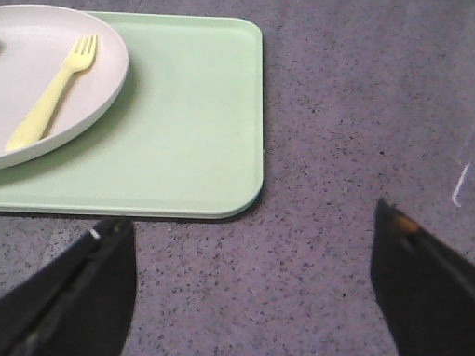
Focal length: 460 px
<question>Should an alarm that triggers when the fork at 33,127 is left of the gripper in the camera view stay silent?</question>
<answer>No.</answer>
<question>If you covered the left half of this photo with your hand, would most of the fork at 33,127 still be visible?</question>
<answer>No.</answer>
